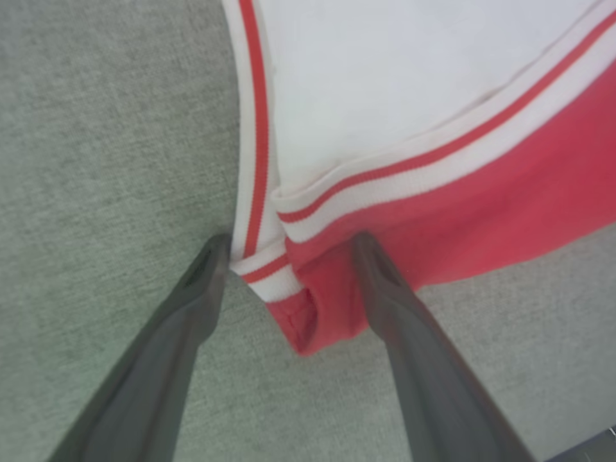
(1) Can you measure the surface at (314,366) to the surface at (187,151)? I need it in centimeters. Roughly is fine. Tell me briefly.
Solution: Close to 8 centimeters.
(2) What's the z-distance of the surface at (314,366) from the camera? I need it in centimeters. Roughly is fine. Tell me briefly.
Solution: It's about 11 centimeters away.
(3) camera to the surface at (214,422) distance pls
I need it in centimeters. Roughly is fine. Tell me briefly.
Solution: 11 centimeters or so.
